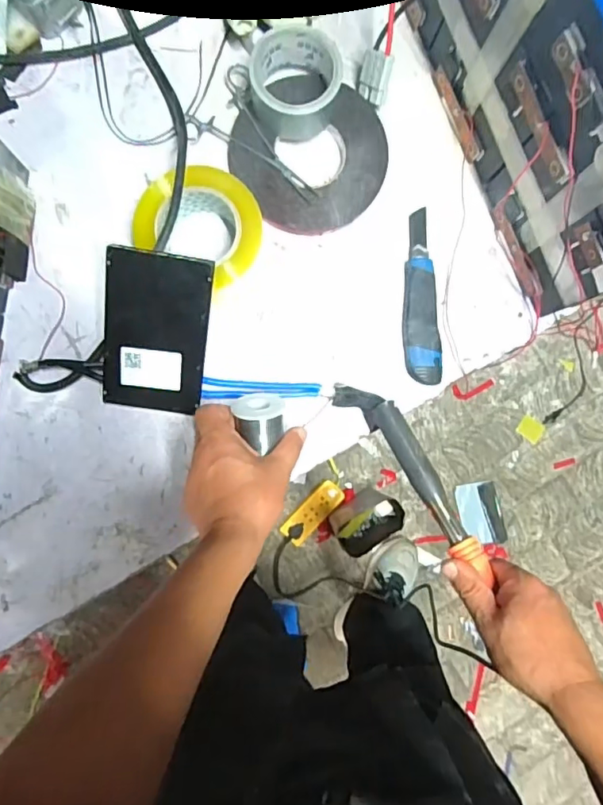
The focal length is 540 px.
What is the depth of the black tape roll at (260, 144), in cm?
59.3
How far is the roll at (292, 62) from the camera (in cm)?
56.6
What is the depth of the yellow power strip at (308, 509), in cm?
129.4
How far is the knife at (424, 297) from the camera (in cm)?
59.7
